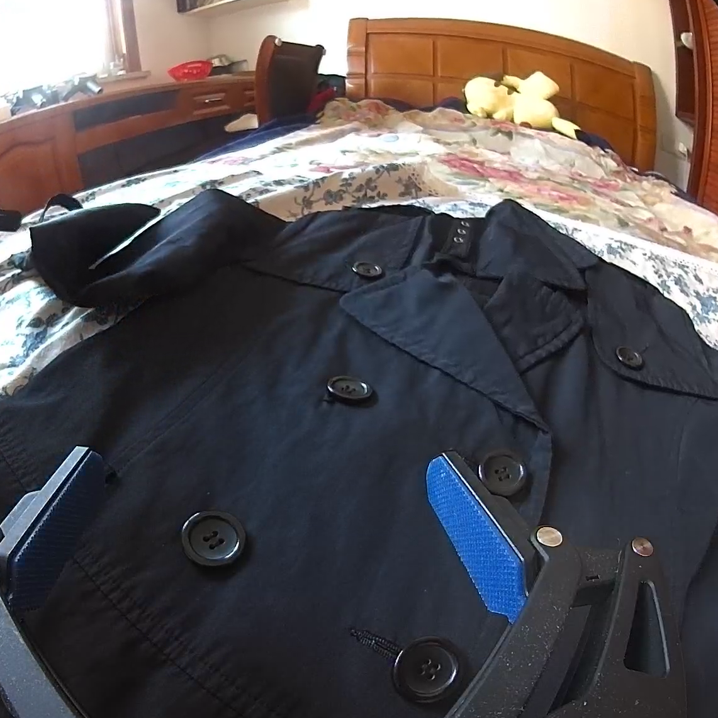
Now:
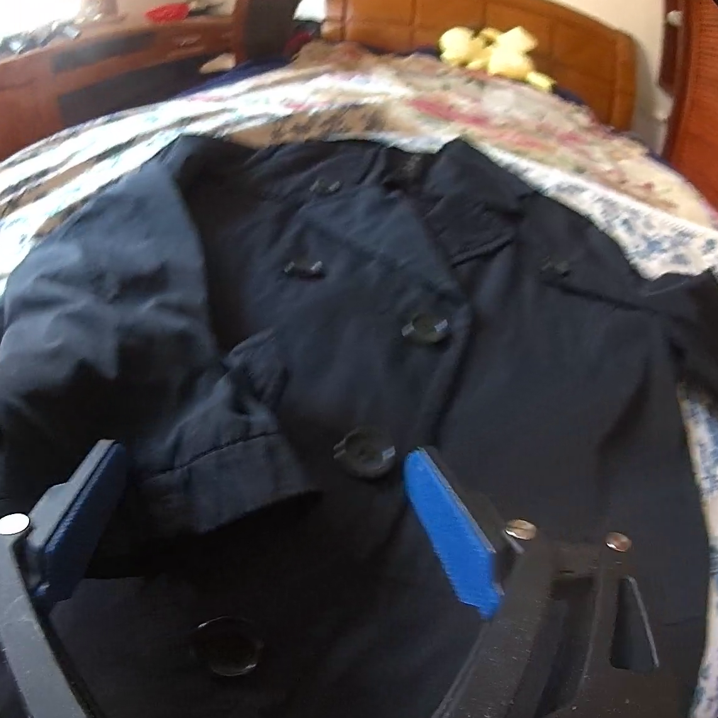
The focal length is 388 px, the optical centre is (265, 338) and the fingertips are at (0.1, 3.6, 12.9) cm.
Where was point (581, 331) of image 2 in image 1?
[665, 442]
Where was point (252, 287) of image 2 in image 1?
[285, 418]
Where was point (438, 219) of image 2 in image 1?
[500, 309]
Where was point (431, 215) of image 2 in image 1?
[492, 304]
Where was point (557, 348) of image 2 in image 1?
[644, 472]
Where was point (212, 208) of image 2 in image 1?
[235, 299]
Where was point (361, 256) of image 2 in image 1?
[418, 367]
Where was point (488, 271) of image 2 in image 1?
[562, 375]
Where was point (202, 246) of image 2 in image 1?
[222, 354]
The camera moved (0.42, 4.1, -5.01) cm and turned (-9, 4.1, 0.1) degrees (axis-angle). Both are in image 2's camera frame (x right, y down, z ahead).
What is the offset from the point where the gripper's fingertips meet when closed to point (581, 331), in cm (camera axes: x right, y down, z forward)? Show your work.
Match in image 1: (665, 442)
Lens distortion: too large to triangulate
Depth by eye ≈ 19.2 cm
Right of the camera ≈ 20.8 cm
Down from the camera ≈ -0.4 cm
From the fingertips = (right, down, depth) - fingertips = (20.8, -0.4, 19.2) - (0.1, 3.6, 12.9) = (20.7, -4.0, 6.3) cm
Between the fingers? no
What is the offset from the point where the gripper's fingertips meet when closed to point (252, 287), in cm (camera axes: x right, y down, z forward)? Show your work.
Match in image 1: (285, 418)
Lens distortion: small
Corrected for the turn = (285, 418) rotated by (9, -4.1, -0.1) degrees = (257, 356)
Parallax in y = 356 - 287 = 69 px
Pixels from centre = 356 - 338 = 18 px
Depth = (focal length · move down - pixels from centre · move ahead) / parallax = (388 · 4.1 - 18 · (-5.01)) / 69 = (1590.8 - (-90.18)) / 69 = 1680.98 / 69 = 24.4 cm
Right of the camera = (x - centre x) · depth / focal length = (252 - 265) · 24.4 / 388 = -0.8 cm
Down from the camera = (y - centre y) · depth / focal length = (287 - 338) · 24.4 / 388 = -3.2 cm
From the fingertips = (right, down, depth) - fingertips = (-0.8, -3.2, 24.4) - (0.1, 3.6, 12.9) = (-0.9, -6.8, 11.5) cm
Between the fingers? no
